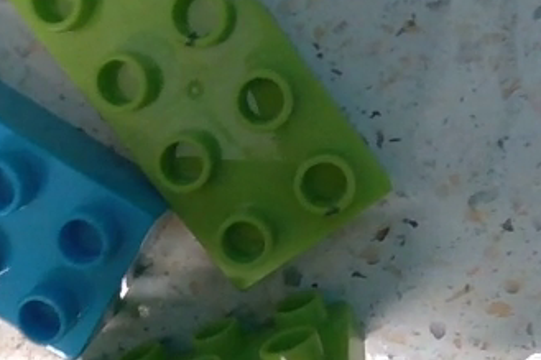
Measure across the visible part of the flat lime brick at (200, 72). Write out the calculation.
Physical span ≈ 3.1 cm
Edge pixels: (116, 135), (273, 18)
Span in pixels = √((273 - 116)² + (135 - 18)²) = 196 px
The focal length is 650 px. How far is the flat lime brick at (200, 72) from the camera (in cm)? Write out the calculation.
Depth = focal length · physical span / span in pixels = 650 · 3.1 / 196 = 10.3 cm
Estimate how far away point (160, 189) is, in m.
0.11
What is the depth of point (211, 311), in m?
0.13
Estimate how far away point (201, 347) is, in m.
0.12
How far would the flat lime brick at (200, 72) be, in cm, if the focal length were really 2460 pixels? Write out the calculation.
Depth = focal length · physical span / span in pixels = 2460 · 3.1 / 196 = 38.9 cm
